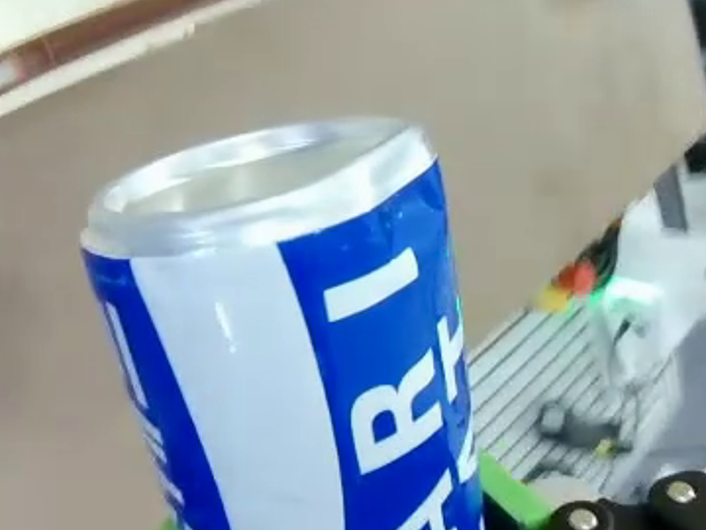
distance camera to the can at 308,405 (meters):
0.084
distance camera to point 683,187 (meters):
3.059
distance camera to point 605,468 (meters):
1.059
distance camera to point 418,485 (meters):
0.093
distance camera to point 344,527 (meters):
0.091
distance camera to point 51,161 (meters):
0.409
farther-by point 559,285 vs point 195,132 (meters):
0.364
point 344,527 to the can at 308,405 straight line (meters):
0.020
